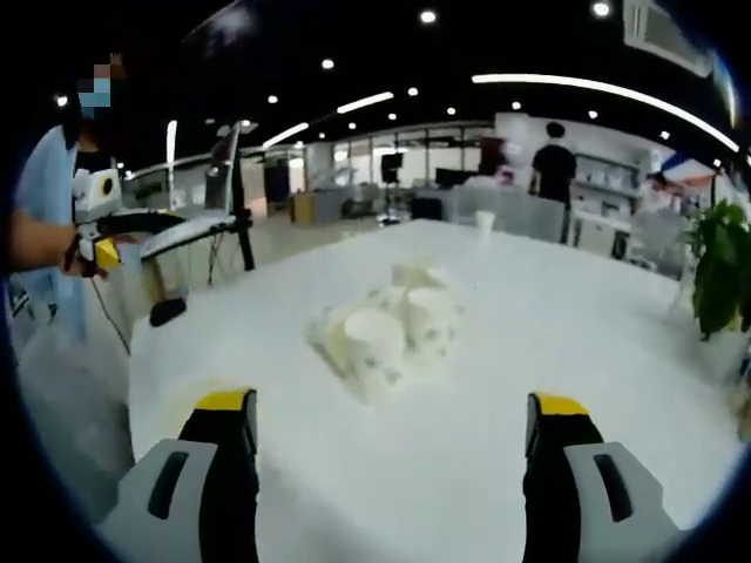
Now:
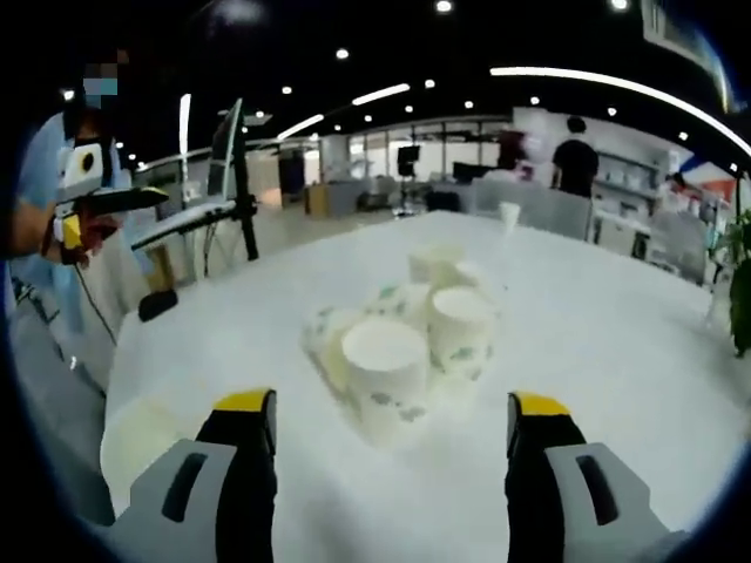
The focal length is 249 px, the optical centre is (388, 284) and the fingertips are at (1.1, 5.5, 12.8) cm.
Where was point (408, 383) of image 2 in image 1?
[393, 365]
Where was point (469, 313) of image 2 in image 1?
[438, 308]
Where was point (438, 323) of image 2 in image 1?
[412, 313]
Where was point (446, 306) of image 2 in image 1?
[417, 301]
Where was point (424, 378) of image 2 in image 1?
[403, 358]
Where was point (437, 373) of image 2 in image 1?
[412, 353]
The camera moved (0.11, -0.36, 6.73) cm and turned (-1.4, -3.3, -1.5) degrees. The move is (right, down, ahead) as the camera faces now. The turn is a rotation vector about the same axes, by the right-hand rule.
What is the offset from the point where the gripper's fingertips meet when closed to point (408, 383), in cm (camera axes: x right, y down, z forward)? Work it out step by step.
In image 1: (393, 365)
Lens distortion: too large to triangulate
Depth: about 14.0 cm
Right of the camera: about 1.2 cm
Down from the camera: about 6.0 cm
From the fingertips = (right, down, depth) - fingertips = (1.2, 6.0, 14.0) - (1.1, 5.5, 12.8) = (0.1, 0.5, 1.2) cm
Between the fingers? maybe
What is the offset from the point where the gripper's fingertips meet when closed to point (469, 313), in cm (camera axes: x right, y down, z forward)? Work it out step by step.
In image 1: (438, 308)
Lens distortion: too large to triangulate
Depth: about 18.1 cm
Right of the camera: about 6.2 cm
Down from the camera: about 2.2 cm
From the fingertips = (right, down, depth) - fingertips = (6.2, 2.2, 18.1) - (1.1, 5.5, 12.8) = (5.1, -3.3, 5.3) cm
Between the fingers? no
